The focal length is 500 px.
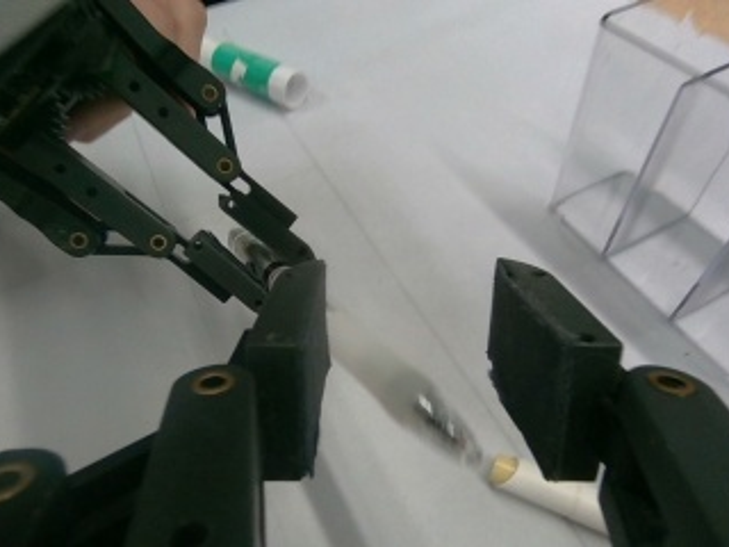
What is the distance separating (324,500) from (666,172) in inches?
6.99

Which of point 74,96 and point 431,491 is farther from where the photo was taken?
point 431,491

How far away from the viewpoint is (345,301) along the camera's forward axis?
239 mm

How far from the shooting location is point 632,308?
223 mm

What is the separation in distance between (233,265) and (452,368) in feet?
0.348

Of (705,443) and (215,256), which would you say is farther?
(215,256)

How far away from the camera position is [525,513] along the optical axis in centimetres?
17.6

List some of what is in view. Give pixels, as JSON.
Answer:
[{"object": "blurred pen", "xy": [543, 486]}]

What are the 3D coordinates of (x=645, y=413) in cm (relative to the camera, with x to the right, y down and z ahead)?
(3.5, 1.8, 6.2)

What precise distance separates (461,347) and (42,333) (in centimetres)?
20.2

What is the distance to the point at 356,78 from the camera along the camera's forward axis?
1.166ft

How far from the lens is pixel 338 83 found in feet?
1.159

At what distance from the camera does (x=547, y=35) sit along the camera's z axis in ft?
1.213

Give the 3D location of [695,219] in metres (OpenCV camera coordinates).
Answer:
(0.123, -0.020, 0.181)

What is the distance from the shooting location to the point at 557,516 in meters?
0.175

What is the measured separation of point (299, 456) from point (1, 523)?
3.7 cm

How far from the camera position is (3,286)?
0.262 meters

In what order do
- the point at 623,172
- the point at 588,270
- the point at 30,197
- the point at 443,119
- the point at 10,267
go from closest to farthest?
the point at 30,197 < the point at 623,172 < the point at 588,270 < the point at 10,267 < the point at 443,119
